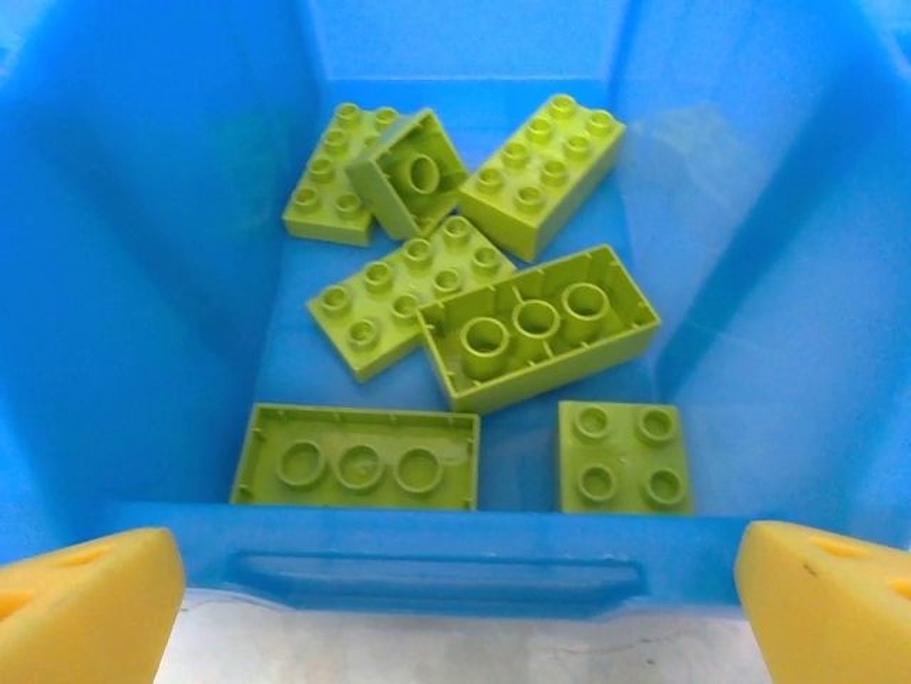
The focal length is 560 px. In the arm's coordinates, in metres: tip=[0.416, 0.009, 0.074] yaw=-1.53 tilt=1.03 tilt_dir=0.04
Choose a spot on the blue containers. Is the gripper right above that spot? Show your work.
Blue containers: pixel (427, 549)
Where the gripper would land: (458, 563)
Gap right in the image ≈ -0.006 m
Gap up in the image ≈ 0.003 m
Image right, in the arm's axes = (cos(yaw), sin(yaw)) = (cos(-1.53), sin(-1.53)) = (0.041, -0.999)
Image up, in the arm's axes = (-sin(yaw), cos(yaw)) = (0.999, 0.041)
Move = gap right · image right + gap up · image up = -0.006 · (0.041, -0.999) + 0.003 · (0.999, 0.041) = (0.003, 0.006) m
Goal = tip + move = (0.416, 0.009) + (0.003, 0.006) = (0.419, 0.015) m
Length of the move = √(0.003² + 0.006²) = 0.007 m
Lined up (within 0.02 m)? 0.007 < 0.02, so yes
